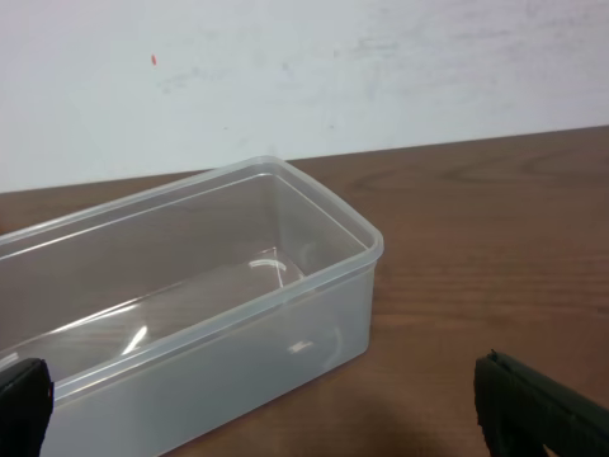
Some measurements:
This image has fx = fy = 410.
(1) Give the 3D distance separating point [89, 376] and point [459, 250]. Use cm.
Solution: around 33.0 centimetres
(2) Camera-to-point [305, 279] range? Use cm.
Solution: around 23.4 centimetres
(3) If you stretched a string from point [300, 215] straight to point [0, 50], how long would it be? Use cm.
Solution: around 50.5 centimetres
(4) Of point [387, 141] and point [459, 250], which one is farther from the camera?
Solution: point [387, 141]
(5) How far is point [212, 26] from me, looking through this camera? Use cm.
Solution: around 52.2 centimetres
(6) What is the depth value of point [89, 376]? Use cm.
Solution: around 18.9 centimetres
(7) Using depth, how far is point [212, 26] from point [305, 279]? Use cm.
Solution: around 42.5 centimetres
